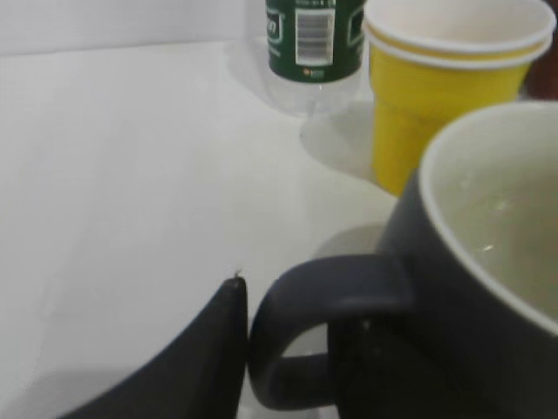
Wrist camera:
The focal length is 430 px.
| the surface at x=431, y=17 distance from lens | 19.9 centimeters |
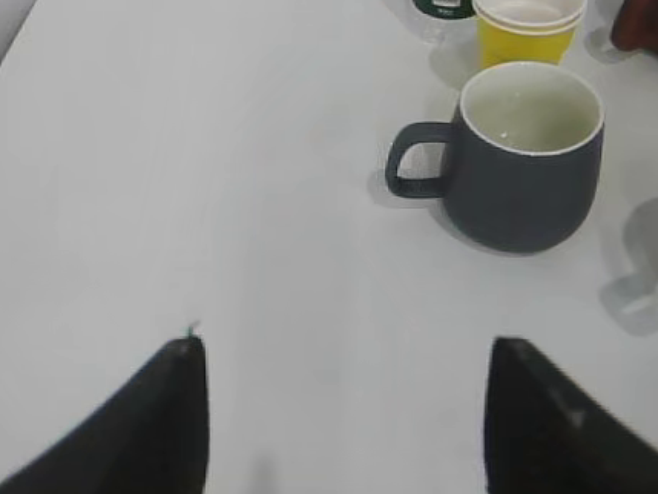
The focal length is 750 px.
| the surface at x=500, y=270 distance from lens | 43.4 centimeters |
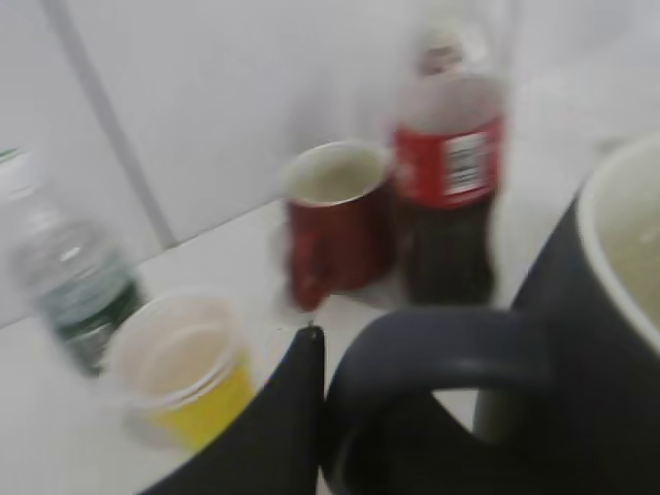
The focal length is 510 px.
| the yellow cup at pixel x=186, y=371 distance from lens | 27.8 centimeters |
